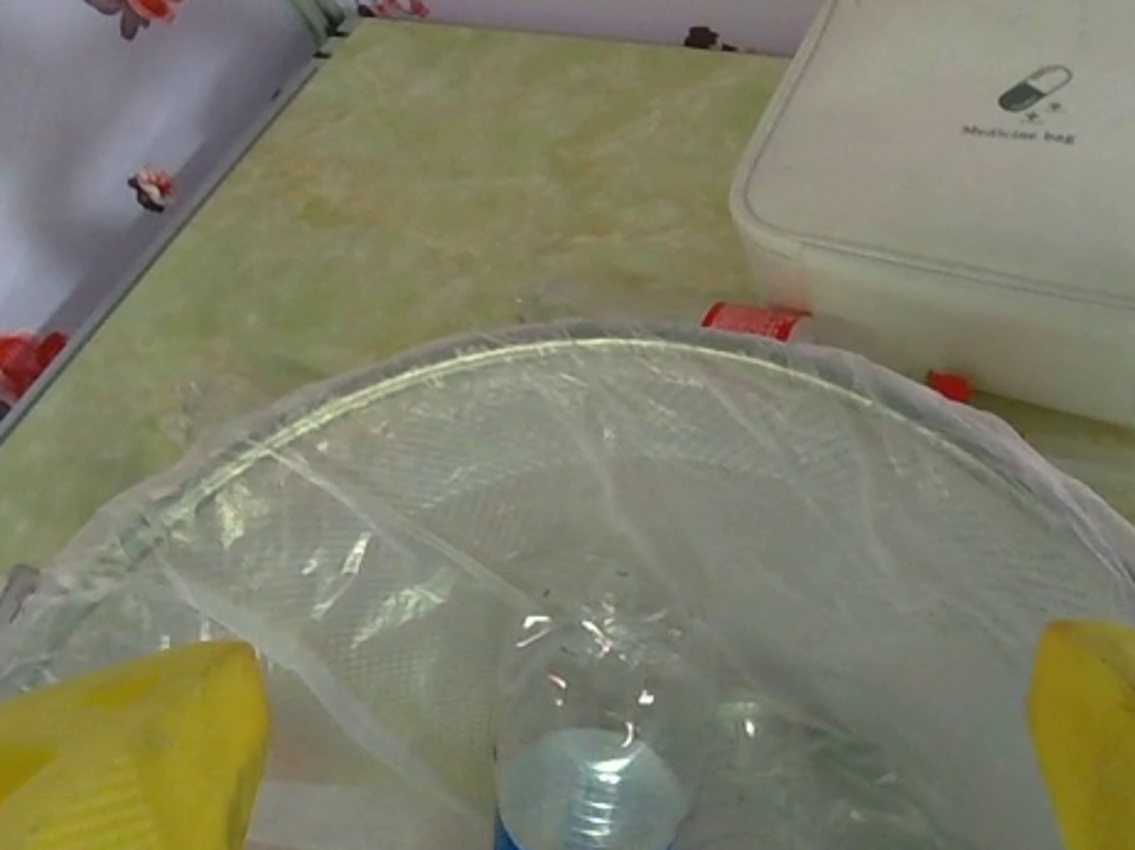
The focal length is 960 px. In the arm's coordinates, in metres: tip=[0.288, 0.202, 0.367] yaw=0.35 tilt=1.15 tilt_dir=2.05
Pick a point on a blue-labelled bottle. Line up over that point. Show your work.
Blue-labelled bottle: pixel (593, 807)
Spot straight below the gripper: below the image
Error right in the image ≈ -0.074 m
Error up in the image ≈ 0.034 m
Image right, in the arm's axes = (cos(yaw), sin(yaw)) = (cos(0.35), sin(0.35)) = (0.939, 0.343)
Image up, in the arm's axes = (-sin(yaw), cos(yaw)) = (-0.343, 0.939)
Move = error right × image right + error up × image up = -0.074 × (0.939, 0.343) + 0.034 × (-0.343, 0.939) = (-0.081, 0.007) m
Goal = tip + move = (0.288, 0.202) + (-0.081, 0.007) = (0.207, 0.209) m
Distance to move = √((-0.081)² + 0.007²) = 0.081 m
Lined up already (within 0.02 m)? 0.081 ≥ 0.02, so no
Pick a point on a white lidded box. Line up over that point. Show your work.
White lidded box: pixel (1052, 165)
Spot straight below the gripper: below the image
Error right in the image ≈ 0.128 m
Error up in the image ≈ 0.299 m
Image right, in the arm's axes = (cos(yaw), sin(yaw)) = (cos(0.35), sin(0.35)) = (0.939, 0.343)
Image up, in the arm's axes = (-sin(yaw), cos(yaw)) = (-0.343, 0.939)
Move = error right × image right + error up × image up = 0.128 × (0.939, 0.343) + 0.299 × (-0.343, 0.939) = (0.018, 0.325) m
Goal = tip + move = (0.288, 0.202) + (0.018, 0.325) = (0.306, 0.527) m
Distance to move = √(0.018² + 0.325²) = 0.325 m
Lined up already (within 0.02 m)? 0.325 ≥ 0.02, so no
